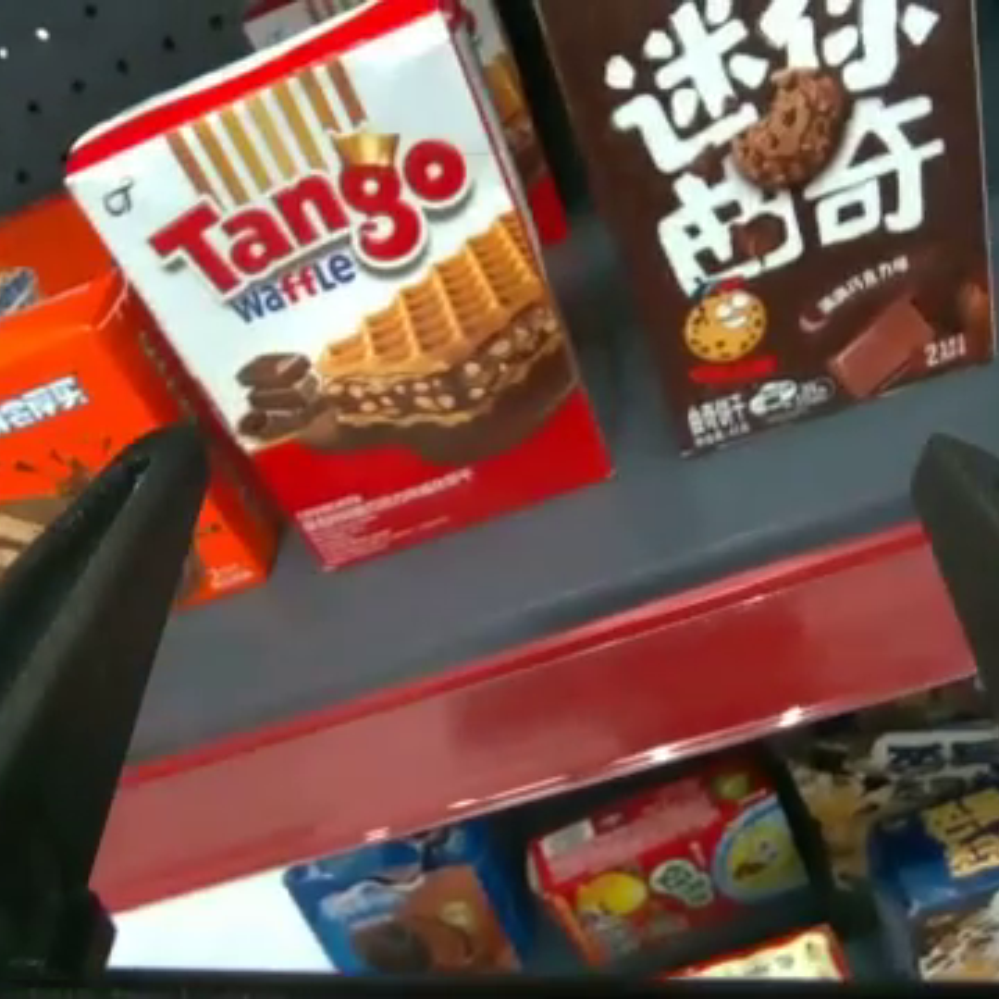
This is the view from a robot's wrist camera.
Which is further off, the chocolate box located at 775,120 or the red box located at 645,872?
the red box

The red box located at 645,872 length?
15.7 centimeters

